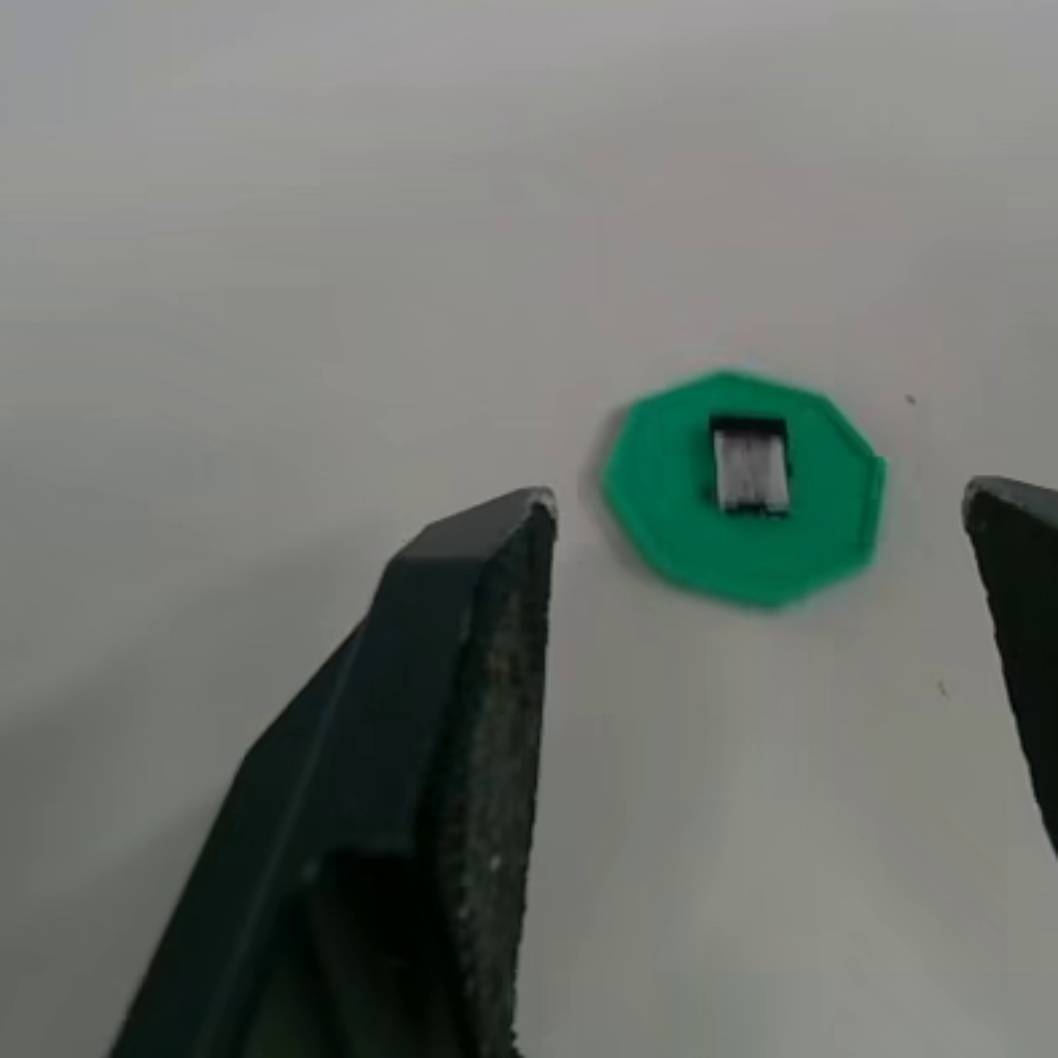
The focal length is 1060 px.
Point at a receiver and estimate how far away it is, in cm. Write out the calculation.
Position in the image: (745, 463)
Opposite edges: (711, 467), (786, 464)
Span in pixels = sqrt((786 - 711)**2 + (467 - 464)**2) = 75 px
Physical span ~ 1.3 cm
Depth = focal length * physical span / span in pixels = 1060 * 1.3 / 75 = 18.4 cm
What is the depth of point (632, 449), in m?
0.191
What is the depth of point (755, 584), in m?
0.171
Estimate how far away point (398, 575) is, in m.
0.073
